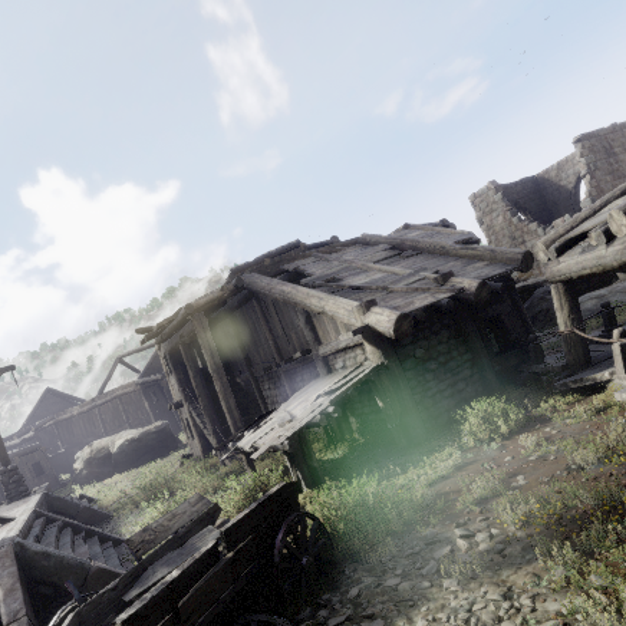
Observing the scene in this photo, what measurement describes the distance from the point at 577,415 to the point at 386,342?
12.2ft

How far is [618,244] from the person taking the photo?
8.03 m

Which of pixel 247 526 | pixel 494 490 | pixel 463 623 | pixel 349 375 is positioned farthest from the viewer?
pixel 349 375

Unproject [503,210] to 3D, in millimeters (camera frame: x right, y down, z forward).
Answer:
(11004, -5825, 29460)

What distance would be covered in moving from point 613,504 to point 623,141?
29038 millimetres

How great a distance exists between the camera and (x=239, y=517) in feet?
16.1

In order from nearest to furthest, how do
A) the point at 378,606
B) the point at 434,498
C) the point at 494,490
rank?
the point at 378,606 → the point at 494,490 → the point at 434,498

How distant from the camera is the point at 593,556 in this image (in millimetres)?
4259

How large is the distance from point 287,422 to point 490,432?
3.77m

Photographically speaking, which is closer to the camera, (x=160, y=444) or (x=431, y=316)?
(x=431, y=316)

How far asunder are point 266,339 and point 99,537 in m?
7.60

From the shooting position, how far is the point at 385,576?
4994 mm

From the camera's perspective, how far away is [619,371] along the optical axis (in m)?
8.50

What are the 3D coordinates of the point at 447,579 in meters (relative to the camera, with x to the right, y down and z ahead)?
(1.32, 2.68, 4.51)

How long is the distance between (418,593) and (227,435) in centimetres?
1407

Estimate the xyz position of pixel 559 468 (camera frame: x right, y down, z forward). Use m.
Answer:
(3.23, 2.11, 6.33)

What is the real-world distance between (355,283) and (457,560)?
876 centimetres

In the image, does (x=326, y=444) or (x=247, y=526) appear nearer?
(x=247, y=526)

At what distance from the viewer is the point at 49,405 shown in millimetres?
41867

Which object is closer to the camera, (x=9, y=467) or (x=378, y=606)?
(x=378, y=606)

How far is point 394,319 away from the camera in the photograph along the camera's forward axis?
31.8 feet

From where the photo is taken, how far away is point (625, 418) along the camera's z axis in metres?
7.28

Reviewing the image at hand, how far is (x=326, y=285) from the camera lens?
12234mm
